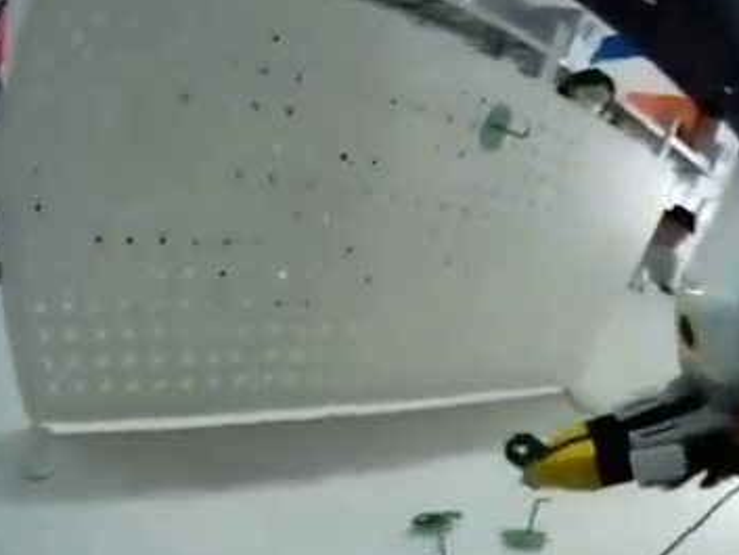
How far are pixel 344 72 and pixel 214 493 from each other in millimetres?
337

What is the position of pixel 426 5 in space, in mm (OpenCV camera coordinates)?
(230, -1627, 2271)

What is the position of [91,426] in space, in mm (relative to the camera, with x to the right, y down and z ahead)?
(-264, 115, 337)

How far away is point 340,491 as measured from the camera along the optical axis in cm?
35.1

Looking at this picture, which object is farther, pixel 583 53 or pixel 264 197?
pixel 583 53

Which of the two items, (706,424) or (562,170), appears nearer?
(706,424)

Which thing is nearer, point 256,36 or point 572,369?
point 256,36

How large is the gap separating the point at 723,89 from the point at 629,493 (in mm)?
4525

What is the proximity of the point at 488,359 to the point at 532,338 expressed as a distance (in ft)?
0.224

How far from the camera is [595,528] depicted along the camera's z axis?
349mm

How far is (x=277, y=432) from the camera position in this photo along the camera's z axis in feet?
1.323

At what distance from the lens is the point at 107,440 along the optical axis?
13.23 inches

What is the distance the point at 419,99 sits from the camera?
1.108ft

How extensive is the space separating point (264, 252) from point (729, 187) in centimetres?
563.6

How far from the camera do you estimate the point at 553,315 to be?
20.41 inches

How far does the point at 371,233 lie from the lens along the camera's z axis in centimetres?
37.7

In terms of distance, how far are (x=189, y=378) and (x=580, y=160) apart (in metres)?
0.436

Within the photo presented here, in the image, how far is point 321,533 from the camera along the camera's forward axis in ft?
1.002

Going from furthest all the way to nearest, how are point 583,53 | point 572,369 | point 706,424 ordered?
1. point 583,53
2. point 572,369
3. point 706,424

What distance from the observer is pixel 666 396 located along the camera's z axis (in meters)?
0.232

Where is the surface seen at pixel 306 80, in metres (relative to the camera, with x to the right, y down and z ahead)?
(-0.051, -0.144, 0.301)

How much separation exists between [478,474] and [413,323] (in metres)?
0.167

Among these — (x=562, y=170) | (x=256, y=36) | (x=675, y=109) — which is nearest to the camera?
(x=256, y=36)
